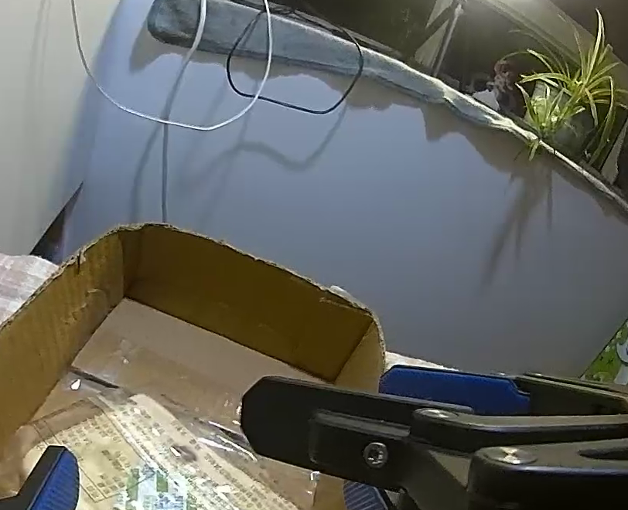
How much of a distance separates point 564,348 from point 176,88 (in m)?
0.940

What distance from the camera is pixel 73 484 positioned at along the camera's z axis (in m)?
0.093

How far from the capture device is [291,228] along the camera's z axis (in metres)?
0.768

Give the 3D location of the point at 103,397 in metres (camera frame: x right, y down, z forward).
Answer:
(-0.110, 0.074, 0.224)

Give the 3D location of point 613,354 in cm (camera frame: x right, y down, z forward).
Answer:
(70.7, 19.0, 92.7)

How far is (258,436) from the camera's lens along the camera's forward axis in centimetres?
10.2

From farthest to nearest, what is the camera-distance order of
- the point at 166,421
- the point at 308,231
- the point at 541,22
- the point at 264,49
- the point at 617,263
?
1. the point at 541,22
2. the point at 617,263
3. the point at 308,231
4. the point at 264,49
5. the point at 166,421

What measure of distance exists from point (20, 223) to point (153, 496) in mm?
397

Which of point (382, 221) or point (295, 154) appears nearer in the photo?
point (295, 154)

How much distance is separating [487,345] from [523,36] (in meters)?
1.055

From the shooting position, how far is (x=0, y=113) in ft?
1.027

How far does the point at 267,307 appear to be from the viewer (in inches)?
11.77

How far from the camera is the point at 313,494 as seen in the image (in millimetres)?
228

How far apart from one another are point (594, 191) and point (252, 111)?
0.631 m

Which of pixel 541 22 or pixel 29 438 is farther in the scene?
pixel 541 22

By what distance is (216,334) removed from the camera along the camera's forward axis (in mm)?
305

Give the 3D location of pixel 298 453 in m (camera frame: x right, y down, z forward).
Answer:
(-0.002, 0.043, 0.097)

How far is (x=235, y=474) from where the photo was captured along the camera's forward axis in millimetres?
179

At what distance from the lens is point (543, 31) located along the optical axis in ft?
4.415

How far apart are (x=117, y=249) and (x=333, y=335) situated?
14.4 centimetres

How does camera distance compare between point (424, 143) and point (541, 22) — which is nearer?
point (424, 143)

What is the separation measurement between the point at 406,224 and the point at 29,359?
669mm

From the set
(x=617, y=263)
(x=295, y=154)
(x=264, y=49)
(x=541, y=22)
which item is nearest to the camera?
(x=264, y=49)
